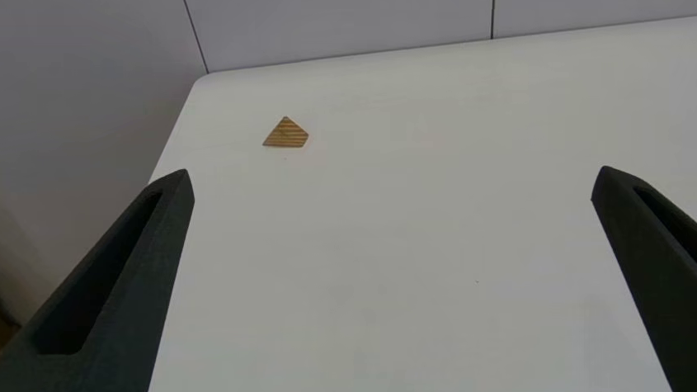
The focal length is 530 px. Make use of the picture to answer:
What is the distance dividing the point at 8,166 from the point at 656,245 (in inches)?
38.62

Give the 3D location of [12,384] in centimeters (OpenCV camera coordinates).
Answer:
(-4.4, 2.5, 7.0)

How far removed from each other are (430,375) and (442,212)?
16.3 cm

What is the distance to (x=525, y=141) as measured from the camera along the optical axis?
1.769 feet

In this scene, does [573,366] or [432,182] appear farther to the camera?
[432,182]

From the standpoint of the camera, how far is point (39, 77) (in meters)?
0.768

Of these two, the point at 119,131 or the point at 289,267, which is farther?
the point at 119,131

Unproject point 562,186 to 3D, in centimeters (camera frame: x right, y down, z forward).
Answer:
(19.6, -0.9, 48.0)

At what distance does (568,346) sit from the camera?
35.3 centimetres

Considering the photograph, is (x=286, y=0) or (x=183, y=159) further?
(x=286, y=0)

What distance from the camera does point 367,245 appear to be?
453mm

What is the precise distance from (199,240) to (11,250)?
787 mm

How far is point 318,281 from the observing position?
1.405 feet

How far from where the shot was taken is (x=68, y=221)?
3.100 feet

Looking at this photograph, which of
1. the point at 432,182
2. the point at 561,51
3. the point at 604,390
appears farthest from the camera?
the point at 561,51

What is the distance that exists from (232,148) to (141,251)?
51.5cm

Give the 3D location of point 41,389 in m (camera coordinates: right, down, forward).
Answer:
(-0.040, 0.025, 0.069)

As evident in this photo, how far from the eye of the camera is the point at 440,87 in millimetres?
645

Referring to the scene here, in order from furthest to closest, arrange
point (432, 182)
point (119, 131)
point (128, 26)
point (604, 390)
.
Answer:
1. point (119, 131)
2. point (128, 26)
3. point (432, 182)
4. point (604, 390)

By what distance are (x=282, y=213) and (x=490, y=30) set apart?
41.9 centimetres

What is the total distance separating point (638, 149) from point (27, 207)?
3.058ft

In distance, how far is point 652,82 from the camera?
23.48 inches

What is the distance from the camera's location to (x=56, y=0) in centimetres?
70.0
